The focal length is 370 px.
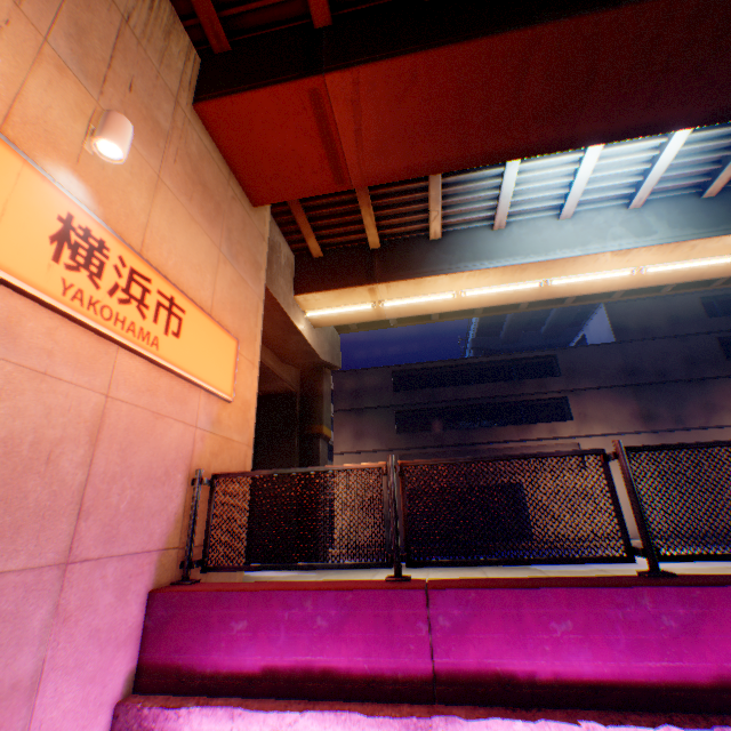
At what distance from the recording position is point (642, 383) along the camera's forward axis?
23.2 meters

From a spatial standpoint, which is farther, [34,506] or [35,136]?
[35,136]

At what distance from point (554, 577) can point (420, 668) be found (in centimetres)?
156

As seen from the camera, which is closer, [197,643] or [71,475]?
[71,475]

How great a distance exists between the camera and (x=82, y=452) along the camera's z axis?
3.34 m

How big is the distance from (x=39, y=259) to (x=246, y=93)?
433 centimetres

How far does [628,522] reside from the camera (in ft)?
67.7

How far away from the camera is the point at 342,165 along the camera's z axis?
684cm

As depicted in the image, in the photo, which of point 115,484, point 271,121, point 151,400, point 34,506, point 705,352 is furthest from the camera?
point 705,352

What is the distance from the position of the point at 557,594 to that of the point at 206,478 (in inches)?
161

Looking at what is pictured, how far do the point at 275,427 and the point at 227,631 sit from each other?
10.6 m

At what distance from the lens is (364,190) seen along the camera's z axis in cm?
888

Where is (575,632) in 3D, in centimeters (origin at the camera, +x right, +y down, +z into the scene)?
(181, 231, 316)

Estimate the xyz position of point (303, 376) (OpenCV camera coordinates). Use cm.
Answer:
(-256, 45, 1502)

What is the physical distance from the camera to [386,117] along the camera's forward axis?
19.8ft

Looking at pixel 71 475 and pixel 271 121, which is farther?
pixel 271 121

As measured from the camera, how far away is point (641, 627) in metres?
3.10

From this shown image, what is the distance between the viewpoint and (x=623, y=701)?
9.68 ft

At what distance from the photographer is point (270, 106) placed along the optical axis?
5816mm

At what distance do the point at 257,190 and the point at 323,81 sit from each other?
2463 millimetres

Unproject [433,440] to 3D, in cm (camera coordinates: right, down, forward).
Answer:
(450, 495, 2420)

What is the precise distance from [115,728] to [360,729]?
227cm

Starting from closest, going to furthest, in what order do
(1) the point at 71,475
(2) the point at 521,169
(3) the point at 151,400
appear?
(1) the point at 71,475 → (3) the point at 151,400 → (2) the point at 521,169
